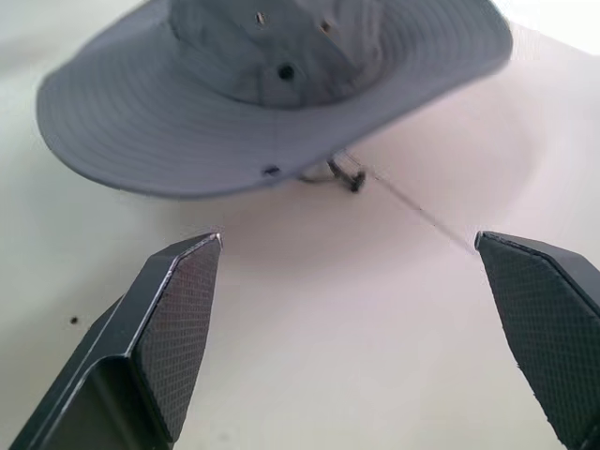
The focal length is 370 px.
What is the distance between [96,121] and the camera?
201mm

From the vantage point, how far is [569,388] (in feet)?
0.218

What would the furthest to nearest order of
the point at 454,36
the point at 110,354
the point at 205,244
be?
the point at 454,36 → the point at 205,244 → the point at 110,354

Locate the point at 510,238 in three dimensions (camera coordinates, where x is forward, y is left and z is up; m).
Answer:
(0.089, -0.052, -0.003)

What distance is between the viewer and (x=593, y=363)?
0.200 feet

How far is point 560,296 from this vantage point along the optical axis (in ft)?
0.226

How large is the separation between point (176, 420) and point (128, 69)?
0.740ft

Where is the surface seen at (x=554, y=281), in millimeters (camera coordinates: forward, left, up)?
(70, -50, -11)

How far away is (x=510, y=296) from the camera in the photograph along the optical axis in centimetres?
8.6

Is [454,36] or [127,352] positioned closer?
[127,352]

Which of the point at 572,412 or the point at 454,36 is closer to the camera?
the point at 572,412

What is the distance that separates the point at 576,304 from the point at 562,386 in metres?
0.017

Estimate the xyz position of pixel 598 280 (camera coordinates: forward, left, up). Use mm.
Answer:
(67, -56, -10)

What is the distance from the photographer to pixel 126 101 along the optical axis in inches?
8.42

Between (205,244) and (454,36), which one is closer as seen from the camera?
(205,244)

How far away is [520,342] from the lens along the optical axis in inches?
3.22

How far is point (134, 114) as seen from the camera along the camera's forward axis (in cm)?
20.7

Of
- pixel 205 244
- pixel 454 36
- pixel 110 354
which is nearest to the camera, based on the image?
pixel 110 354

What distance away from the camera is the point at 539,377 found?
0.075 metres

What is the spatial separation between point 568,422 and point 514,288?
0.091ft
